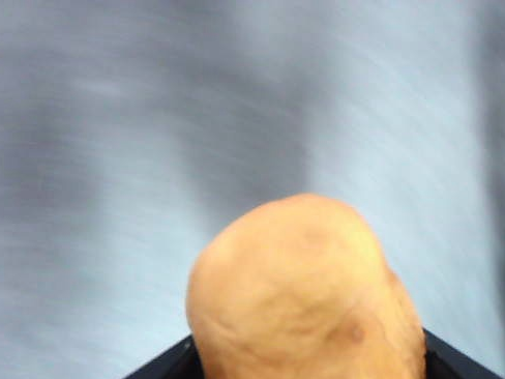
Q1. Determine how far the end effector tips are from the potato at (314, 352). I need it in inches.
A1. Close to 1.5 in.

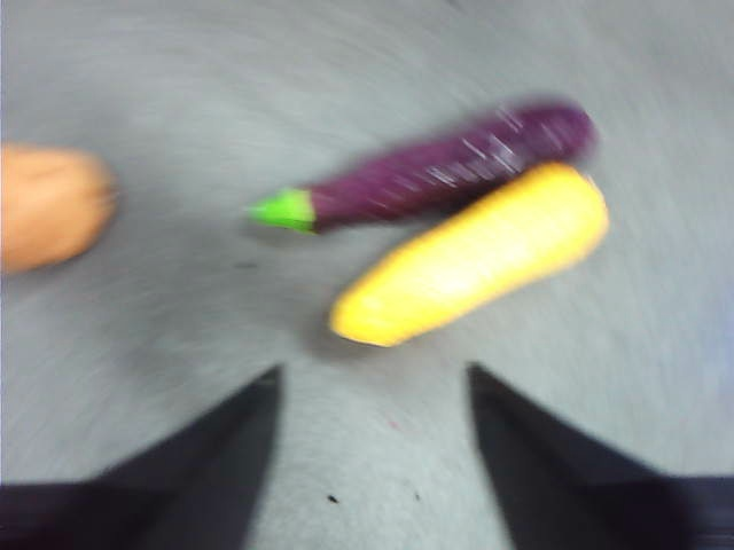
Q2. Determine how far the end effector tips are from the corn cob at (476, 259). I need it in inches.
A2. Close to 4.7 in.

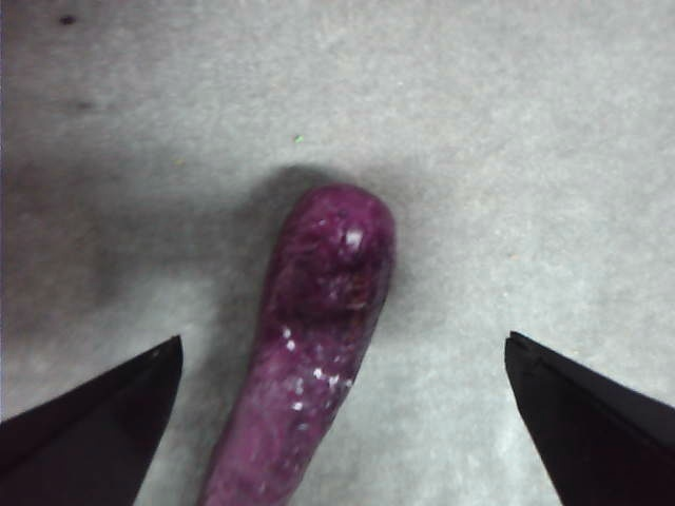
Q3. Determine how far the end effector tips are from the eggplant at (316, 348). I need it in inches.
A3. Close to 0.6 in.

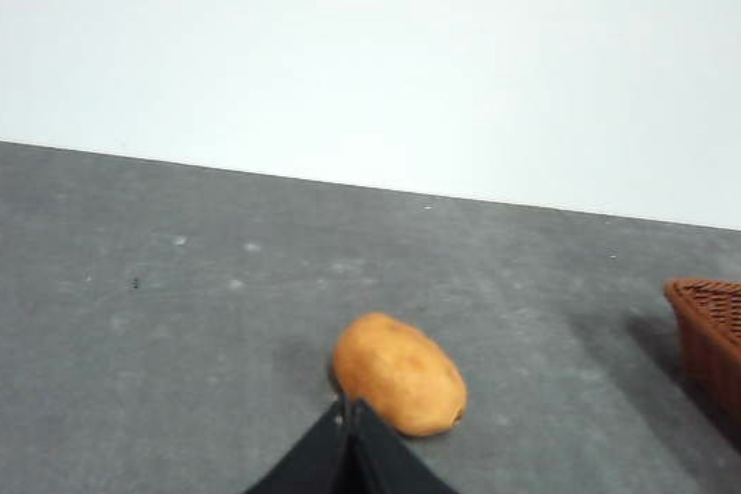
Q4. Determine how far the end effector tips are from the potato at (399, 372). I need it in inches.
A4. Close to 9.7 in.

